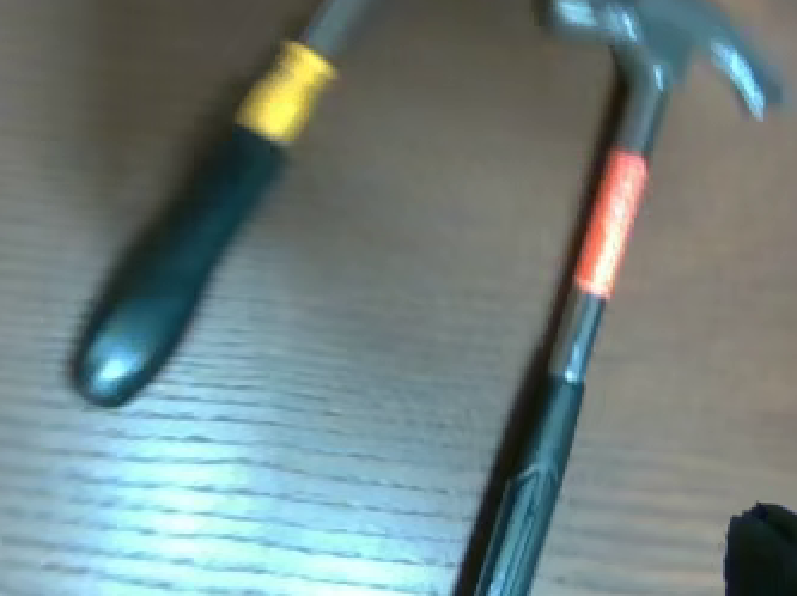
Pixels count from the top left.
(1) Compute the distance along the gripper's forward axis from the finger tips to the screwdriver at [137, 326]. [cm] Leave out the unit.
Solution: 8.8
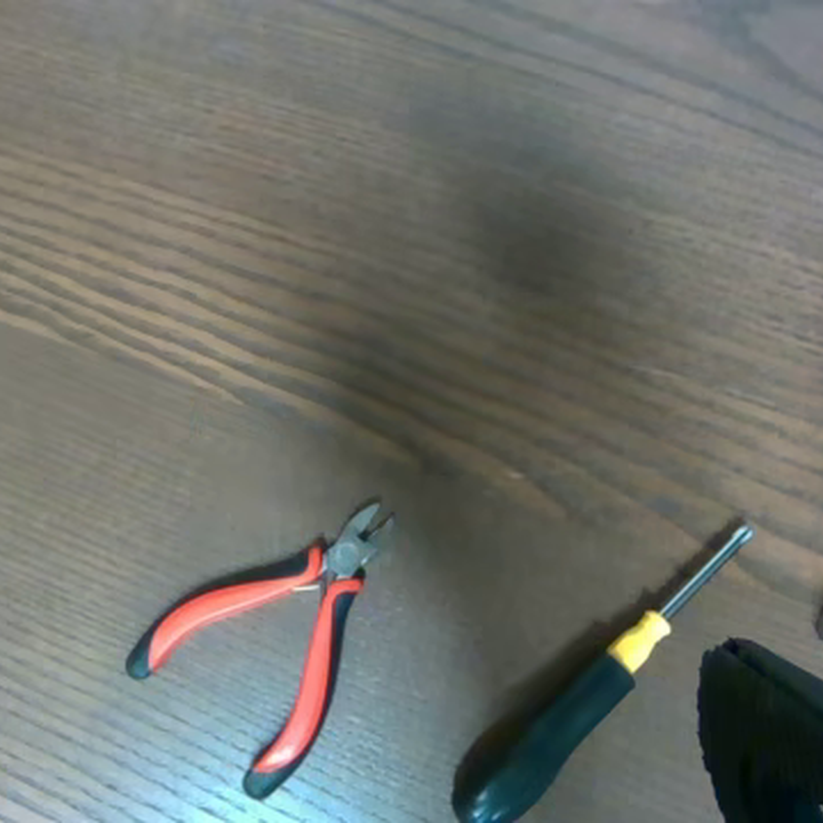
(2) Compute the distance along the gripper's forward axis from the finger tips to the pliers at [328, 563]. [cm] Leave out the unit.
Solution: 15.5
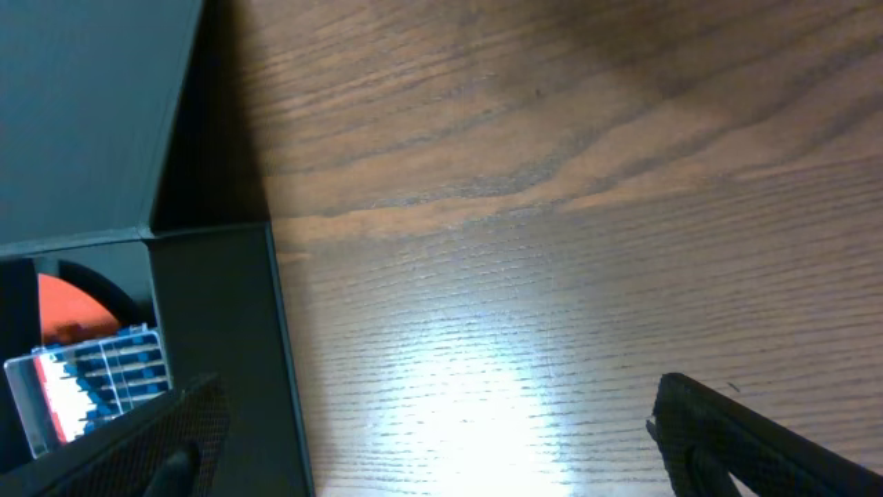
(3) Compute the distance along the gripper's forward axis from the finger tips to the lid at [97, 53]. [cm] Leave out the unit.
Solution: 19.1
